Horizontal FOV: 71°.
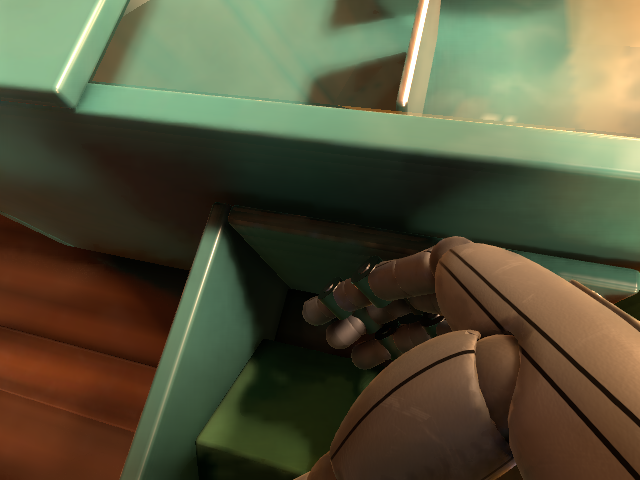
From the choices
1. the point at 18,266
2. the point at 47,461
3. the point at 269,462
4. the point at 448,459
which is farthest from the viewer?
the point at 18,266

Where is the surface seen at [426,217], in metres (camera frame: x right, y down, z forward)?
(0.037, -0.008, 0.155)

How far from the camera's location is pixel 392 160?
0.407 ft

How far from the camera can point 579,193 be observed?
117mm

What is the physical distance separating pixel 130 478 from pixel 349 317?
0.093 meters

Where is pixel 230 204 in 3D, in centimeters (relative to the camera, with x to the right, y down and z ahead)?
(-3.8, -1.5, 19.1)

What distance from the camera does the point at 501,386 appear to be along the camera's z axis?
7.2 cm

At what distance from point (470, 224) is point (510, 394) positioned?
0.289 feet

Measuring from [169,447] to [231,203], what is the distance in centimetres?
9.6

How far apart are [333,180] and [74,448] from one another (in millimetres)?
342

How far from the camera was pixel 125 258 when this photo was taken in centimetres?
40.5

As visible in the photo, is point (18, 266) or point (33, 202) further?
point (18, 266)

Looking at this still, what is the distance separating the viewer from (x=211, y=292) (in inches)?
6.70

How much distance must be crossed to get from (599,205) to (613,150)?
1.8 centimetres

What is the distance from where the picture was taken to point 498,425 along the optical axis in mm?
72

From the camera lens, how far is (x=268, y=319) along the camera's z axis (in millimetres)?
241

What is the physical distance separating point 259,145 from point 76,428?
1.109ft

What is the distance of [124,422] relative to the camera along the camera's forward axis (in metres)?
0.348

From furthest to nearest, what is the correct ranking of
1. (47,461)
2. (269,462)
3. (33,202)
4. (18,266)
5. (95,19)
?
(18,266) > (47,461) > (33,202) > (269,462) > (95,19)

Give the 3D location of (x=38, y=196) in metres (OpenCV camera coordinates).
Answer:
(-0.162, -0.025, 0.257)

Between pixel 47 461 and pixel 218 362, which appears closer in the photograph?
pixel 218 362

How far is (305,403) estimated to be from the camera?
196mm

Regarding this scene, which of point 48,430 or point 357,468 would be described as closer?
point 357,468
